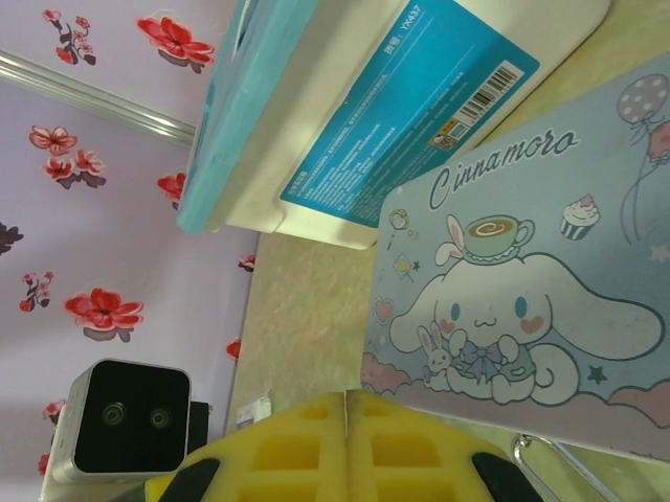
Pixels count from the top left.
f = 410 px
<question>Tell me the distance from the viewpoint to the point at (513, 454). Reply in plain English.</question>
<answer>Seen from the camera, the point at (513, 454) lies at a depth of 221 millimeters.</answer>
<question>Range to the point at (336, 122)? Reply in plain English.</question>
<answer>The distance from the camera to the point at (336, 122) comes out to 276 millimeters.</answer>
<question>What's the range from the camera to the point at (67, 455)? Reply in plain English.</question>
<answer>The distance from the camera to the point at (67, 455) comes out to 141 millimeters.</answer>
